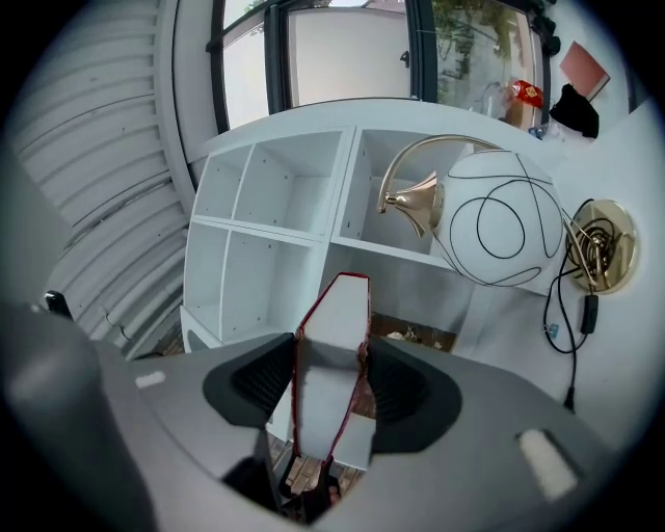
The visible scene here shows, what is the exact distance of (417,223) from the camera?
140 mm

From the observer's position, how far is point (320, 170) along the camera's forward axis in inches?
21.57

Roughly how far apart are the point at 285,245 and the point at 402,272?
0.62 metres

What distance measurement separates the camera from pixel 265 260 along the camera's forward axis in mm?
594

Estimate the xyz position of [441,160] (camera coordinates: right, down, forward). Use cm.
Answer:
(28.1, -26.2, 32.1)

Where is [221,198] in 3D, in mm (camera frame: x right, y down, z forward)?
(-520, -290, 617)

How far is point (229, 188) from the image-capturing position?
2.084 ft

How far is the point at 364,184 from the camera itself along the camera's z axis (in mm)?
406

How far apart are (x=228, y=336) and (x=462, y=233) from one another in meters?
0.68

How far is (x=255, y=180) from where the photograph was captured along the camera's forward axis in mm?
451

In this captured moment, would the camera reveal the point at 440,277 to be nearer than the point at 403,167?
No

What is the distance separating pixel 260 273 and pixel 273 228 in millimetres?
290

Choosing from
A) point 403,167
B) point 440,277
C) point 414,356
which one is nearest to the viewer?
point 414,356

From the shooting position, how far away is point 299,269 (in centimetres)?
61.7

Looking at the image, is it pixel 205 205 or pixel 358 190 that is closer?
pixel 358 190

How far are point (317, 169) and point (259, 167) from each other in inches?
8.32

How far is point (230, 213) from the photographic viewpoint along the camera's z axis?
0.68 m
